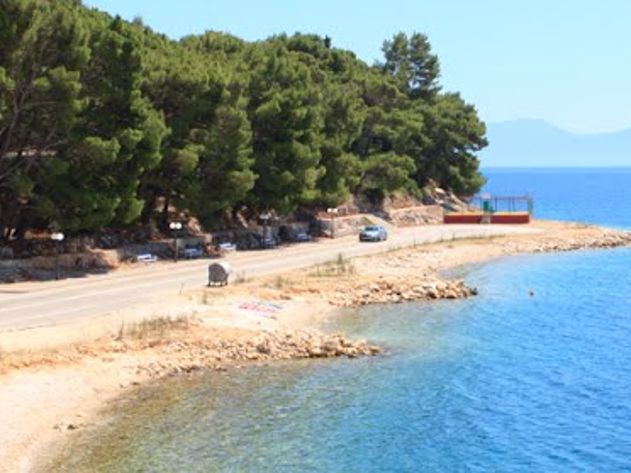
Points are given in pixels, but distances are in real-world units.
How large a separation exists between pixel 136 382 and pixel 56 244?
30.1 metres

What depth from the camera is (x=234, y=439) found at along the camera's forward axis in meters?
35.6

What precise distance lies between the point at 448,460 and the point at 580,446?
187 inches

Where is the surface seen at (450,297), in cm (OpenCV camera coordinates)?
(905, 405, 7115)

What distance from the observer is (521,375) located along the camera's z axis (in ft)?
153

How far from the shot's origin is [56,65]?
6569 centimetres

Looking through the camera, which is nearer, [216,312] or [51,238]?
[216,312]

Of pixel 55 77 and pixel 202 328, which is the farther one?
pixel 55 77

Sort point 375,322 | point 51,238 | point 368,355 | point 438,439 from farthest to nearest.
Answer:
point 51,238
point 375,322
point 368,355
point 438,439

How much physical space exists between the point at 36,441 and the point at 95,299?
24.1 metres

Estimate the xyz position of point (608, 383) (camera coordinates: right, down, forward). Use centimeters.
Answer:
(1243, 627, 4481)

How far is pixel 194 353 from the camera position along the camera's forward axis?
48.7 metres

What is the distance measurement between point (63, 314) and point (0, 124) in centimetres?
1854

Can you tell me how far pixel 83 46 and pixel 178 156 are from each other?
10.5 m

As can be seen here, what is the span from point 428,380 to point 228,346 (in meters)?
9.86

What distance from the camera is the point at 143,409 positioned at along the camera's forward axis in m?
39.9

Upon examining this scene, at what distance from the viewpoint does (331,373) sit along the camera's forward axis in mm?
46869

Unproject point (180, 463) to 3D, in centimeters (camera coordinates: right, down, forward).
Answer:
(-387, 666, 3264)

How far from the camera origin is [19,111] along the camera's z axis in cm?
6523

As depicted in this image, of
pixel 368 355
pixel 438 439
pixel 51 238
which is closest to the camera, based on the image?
pixel 438 439

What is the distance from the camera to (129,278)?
67460 millimetres

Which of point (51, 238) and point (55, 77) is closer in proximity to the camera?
point (55, 77)

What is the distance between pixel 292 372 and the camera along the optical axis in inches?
1856
